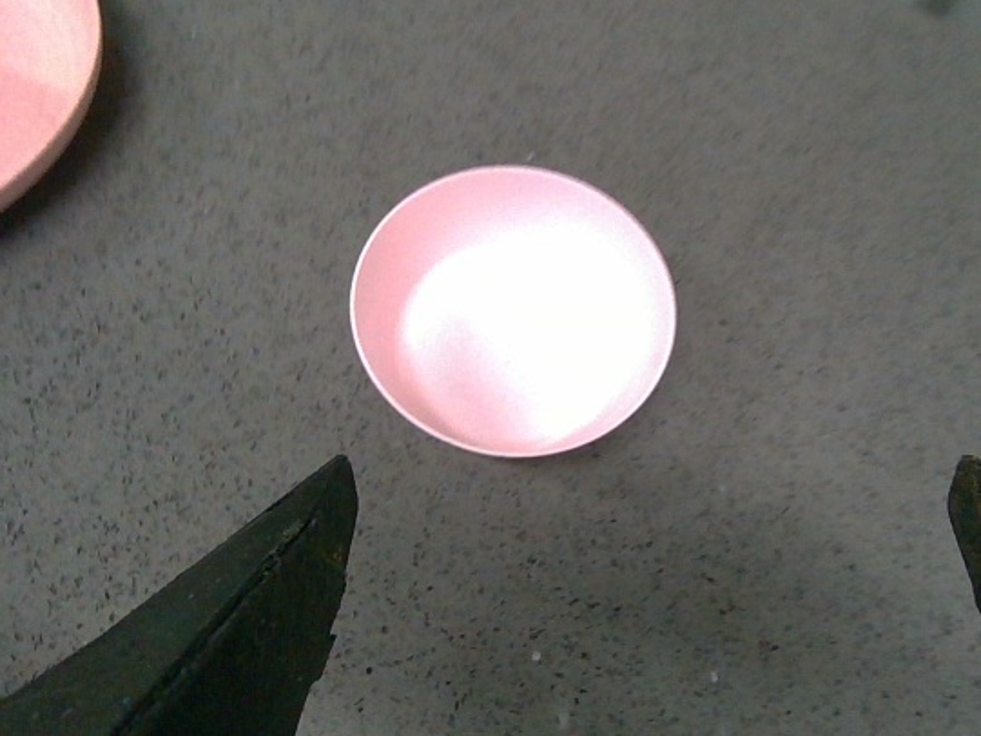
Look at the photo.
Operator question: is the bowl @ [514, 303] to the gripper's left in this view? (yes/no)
yes

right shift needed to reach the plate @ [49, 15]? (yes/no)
no

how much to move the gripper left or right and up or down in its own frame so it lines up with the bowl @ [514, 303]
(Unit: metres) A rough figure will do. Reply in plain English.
In the gripper's frame, pointing the fingers straight at the bowl @ [514, 303] calls for a shift of 0.04 metres left and 0.09 metres down.

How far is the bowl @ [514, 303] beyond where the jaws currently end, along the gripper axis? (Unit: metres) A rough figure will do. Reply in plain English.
The bowl @ [514, 303] lies ahead of the gripper tips, along the gripper axis, by 0.20 metres.

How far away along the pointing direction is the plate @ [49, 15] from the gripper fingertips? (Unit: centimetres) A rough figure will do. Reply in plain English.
Along where the gripper points, the separation between its tips and the plate @ [49, 15] is 28 centimetres.

